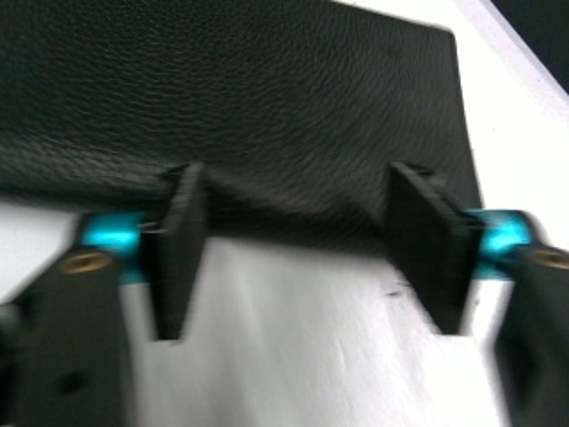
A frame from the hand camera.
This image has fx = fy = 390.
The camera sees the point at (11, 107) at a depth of 9.4 cm.
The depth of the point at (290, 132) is 11.0 cm.
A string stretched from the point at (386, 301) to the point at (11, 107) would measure 11.7 cm.
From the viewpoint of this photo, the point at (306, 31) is 13.8 cm away.
